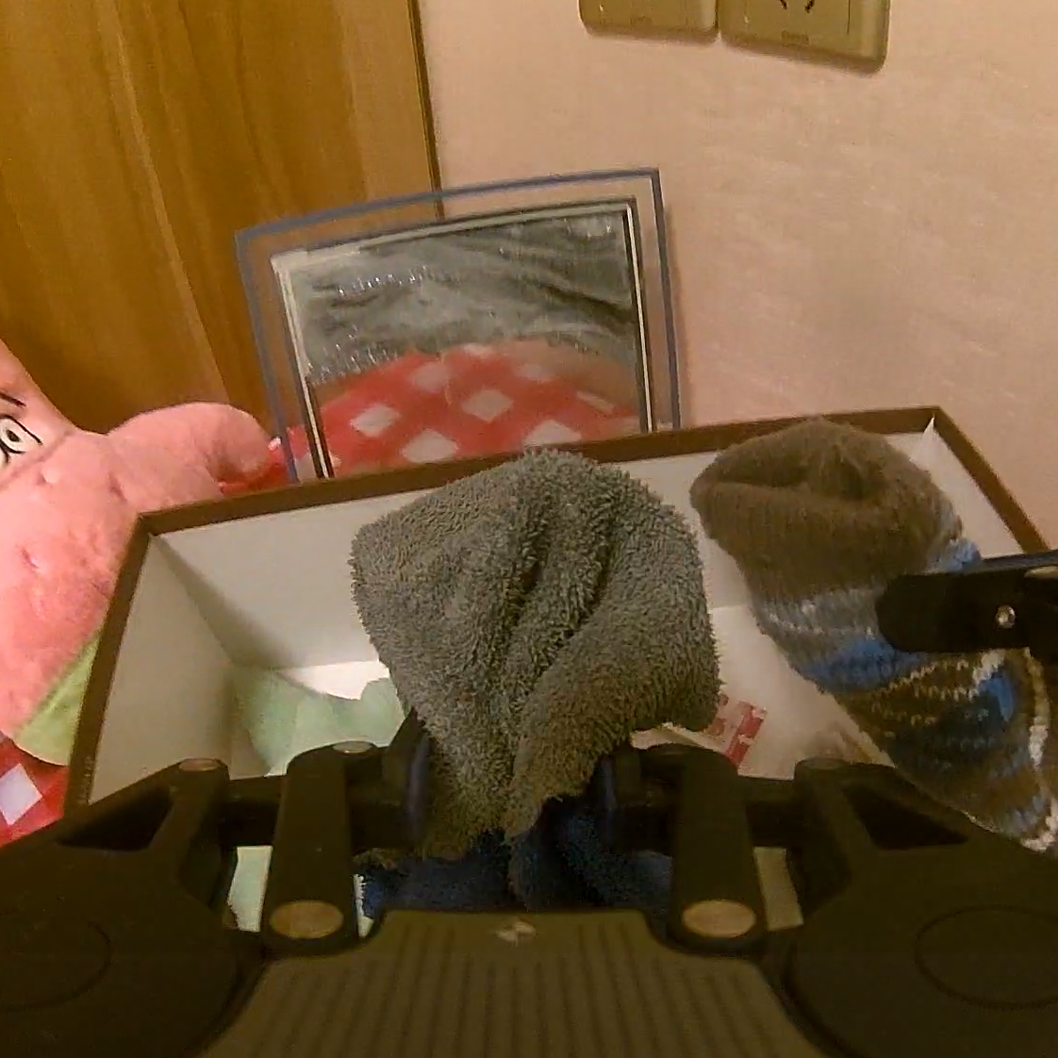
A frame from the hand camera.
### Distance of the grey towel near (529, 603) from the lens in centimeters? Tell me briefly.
Maybe 12.6 cm.

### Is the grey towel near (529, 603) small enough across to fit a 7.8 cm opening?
yes

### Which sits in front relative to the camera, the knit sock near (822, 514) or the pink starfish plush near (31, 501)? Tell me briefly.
That would be the knit sock.

